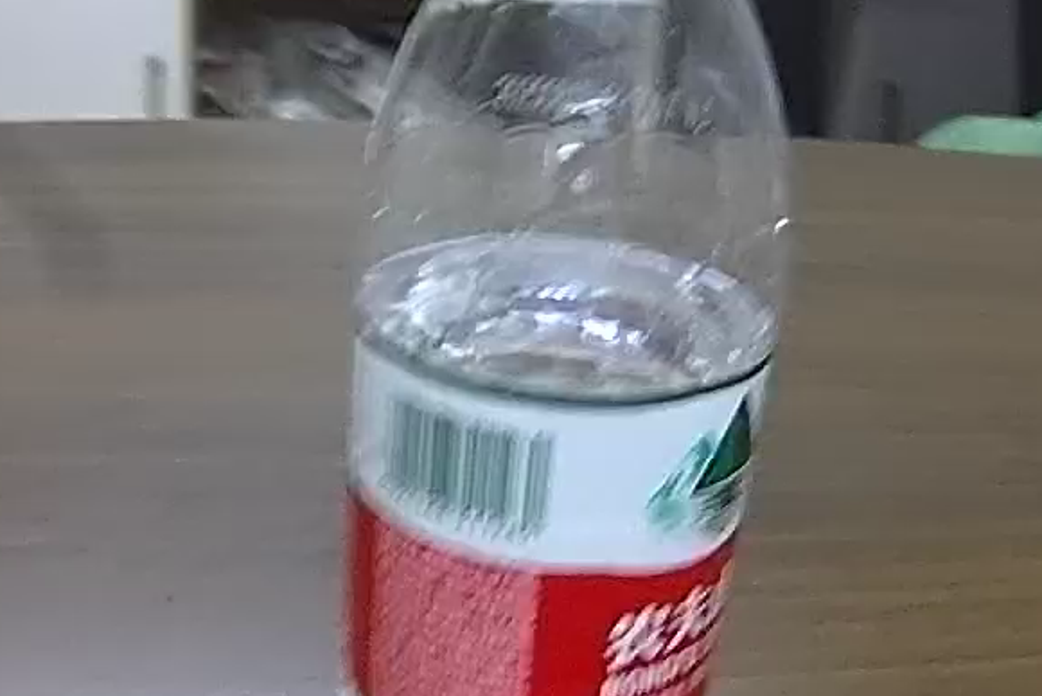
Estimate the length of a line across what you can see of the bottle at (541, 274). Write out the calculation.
True size: about 5.6 cm
Endpoints: (367, 259), (782, 295)
Size in the image = sqrt((782 - 367)^2 + (295 - 259)^2) = 417 px
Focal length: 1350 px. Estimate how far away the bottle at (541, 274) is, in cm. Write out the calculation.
Depth = focal length * true size / size in the image = 1350 * 5.6 / 417 = 18.1 cm
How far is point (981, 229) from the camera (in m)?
0.538
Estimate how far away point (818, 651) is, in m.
0.267
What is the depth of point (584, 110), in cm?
16.1
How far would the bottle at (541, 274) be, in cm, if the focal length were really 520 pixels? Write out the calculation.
Depth = focal length * true size / size in the image = 520 * 5.6 / 417 = 7.0 cm
